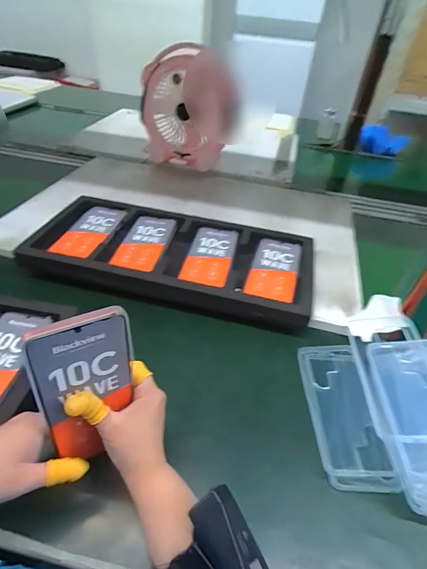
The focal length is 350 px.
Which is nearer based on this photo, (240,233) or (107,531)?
(107,531)

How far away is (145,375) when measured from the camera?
340 millimetres

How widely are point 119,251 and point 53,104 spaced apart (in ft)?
3.594

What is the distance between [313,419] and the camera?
42.6 cm

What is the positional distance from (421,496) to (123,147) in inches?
40.30

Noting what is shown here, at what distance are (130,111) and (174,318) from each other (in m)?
1.026

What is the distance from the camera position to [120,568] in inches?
12.30

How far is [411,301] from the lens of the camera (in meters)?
0.477

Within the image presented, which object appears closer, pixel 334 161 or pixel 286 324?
pixel 286 324

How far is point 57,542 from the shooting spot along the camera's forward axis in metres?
0.324

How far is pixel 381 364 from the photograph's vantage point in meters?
0.458

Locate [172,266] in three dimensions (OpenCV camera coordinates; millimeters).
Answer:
(-67, -30, 564)

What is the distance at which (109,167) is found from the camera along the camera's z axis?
92.5cm

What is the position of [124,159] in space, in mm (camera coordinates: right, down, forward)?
(-247, -347, 960)

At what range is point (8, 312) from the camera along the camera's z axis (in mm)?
491

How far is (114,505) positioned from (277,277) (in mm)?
383

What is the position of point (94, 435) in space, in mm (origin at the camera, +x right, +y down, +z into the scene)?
(-116, 148, 338)

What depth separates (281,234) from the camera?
664mm

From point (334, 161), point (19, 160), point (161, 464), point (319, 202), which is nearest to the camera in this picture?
point (161, 464)

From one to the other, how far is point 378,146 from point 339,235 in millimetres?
720

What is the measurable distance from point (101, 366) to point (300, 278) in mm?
381

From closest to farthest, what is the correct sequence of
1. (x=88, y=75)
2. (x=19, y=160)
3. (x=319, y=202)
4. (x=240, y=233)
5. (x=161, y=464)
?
(x=161, y=464)
(x=240, y=233)
(x=319, y=202)
(x=19, y=160)
(x=88, y=75)

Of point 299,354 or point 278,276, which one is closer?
point 299,354
